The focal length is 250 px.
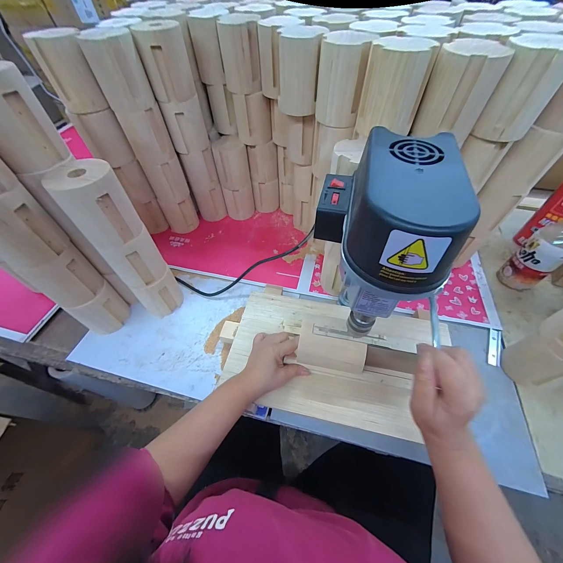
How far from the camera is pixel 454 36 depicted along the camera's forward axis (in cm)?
32.9

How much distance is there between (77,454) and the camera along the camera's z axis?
3.083ft

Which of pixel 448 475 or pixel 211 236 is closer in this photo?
pixel 448 475

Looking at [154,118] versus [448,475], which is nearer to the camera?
[448,475]

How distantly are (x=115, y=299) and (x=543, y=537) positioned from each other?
1.433 meters

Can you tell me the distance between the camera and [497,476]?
365 mm

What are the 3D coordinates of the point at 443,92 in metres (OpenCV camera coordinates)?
(0.210, -0.245, 0.322)

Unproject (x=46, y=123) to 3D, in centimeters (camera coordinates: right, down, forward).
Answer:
(-31.4, -21.1, 33.1)

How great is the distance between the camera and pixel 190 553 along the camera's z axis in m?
0.178

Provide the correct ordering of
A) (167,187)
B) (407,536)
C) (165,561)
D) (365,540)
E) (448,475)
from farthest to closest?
(167,187) → (407,536) → (448,475) → (365,540) → (165,561)

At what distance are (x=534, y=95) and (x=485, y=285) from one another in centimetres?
37.1

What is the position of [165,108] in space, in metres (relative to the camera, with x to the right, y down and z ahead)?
(-0.230, -0.345, 0.494)

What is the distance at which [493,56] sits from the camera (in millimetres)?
285

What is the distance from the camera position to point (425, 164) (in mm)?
211

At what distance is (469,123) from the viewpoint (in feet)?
1.145

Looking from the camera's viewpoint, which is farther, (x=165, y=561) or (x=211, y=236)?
(x=211, y=236)

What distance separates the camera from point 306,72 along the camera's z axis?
0.384m

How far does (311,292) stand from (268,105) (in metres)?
0.408

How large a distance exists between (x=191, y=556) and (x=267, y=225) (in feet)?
2.086

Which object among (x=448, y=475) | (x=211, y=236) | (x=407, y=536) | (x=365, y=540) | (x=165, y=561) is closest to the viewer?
(x=165, y=561)

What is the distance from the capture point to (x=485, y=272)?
22.84 inches

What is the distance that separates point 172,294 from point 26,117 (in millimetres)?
321

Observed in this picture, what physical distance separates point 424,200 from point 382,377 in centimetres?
31.4
